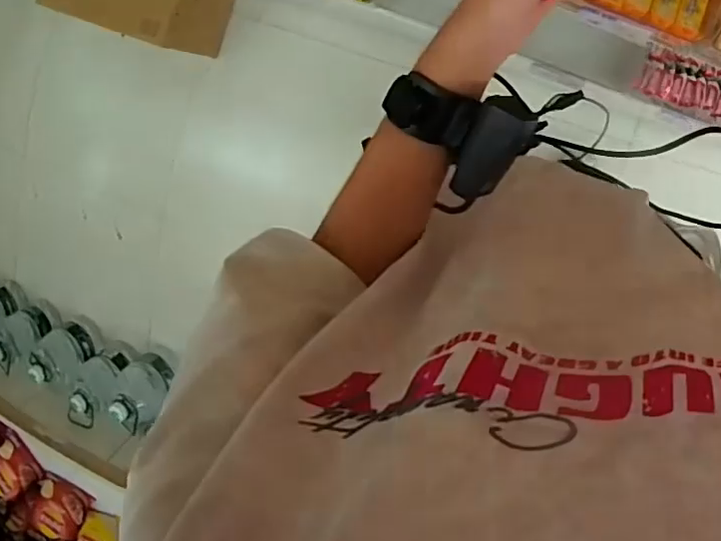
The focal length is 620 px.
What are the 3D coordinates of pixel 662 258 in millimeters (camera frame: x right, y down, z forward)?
(199, -6, 372)

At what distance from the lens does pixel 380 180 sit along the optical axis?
381mm

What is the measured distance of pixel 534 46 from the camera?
3.379ft

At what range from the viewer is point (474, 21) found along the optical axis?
350 mm

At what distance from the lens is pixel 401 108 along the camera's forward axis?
0.372 metres

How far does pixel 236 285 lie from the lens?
36.1cm

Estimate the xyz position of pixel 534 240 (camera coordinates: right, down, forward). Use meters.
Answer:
(0.117, -0.020, 0.399)

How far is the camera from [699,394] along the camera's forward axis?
0.260 metres

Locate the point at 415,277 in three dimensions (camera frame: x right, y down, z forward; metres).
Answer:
(0.035, 0.004, 0.388)

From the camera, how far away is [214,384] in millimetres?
284

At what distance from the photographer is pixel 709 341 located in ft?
0.982

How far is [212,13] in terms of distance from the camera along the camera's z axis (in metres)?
1.406
